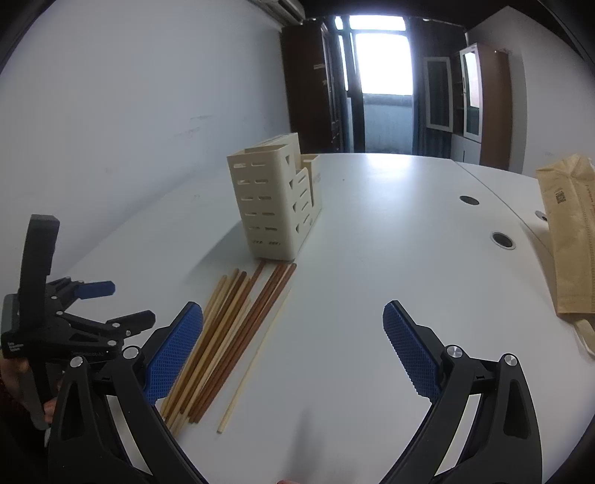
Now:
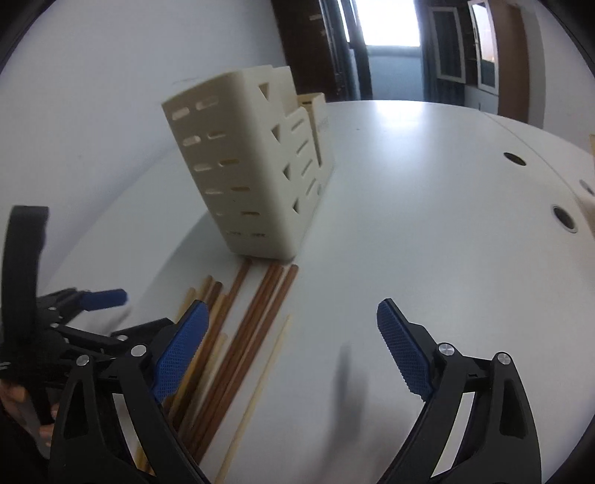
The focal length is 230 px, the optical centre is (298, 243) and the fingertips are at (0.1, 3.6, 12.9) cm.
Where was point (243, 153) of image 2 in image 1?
[274, 194]
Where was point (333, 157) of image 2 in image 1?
[321, 201]
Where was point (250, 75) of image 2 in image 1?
[282, 151]
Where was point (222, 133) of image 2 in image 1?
[264, 181]
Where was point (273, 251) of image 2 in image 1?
[281, 254]
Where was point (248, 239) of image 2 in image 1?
[266, 246]
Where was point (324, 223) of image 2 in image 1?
[313, 242]
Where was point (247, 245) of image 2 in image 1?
[264, 250]
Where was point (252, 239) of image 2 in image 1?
[268, 246]
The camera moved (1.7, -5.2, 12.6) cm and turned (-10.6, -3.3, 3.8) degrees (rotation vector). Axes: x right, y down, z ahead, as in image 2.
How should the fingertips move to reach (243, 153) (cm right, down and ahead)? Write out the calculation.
Match in image 1: (274, 194)
Lens distortion: too large to triangulate
Depth ≈ 14.3 cm
Right of the camera ≈ -3.7 cm
Down from the camera ≈ -6.0 cm
From the fingertips = (right, down, depth) - fingertips = (-3.7, -6.0, 14.3) - (0.1, 3.6, 12.9) = (-3.8, -9.6, 1.4) cm
Between the fingers? no
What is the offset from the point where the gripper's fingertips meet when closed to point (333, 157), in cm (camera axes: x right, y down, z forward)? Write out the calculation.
Match in image 1: (321, 201)
Lens distortion: small
Without the rotation = (321, 201) rotated by (10.6, 3.3, -3.8) degrees = (332, 152)
Parallax in y = 152 - 157 = -5 px, too small to triangulate
Depth ≈ 32.5 cm
Right of the camera ≈ 5.3 cm
Down from the camera ≈ -13.0 cm
From the fingertips = (right, down, depth) - fingertips = (5.3, -13.0, 32.5) - (0.1, 3.6, 12.9) = (5.2, -16.6, 19.6) cm
Between the fingers? no
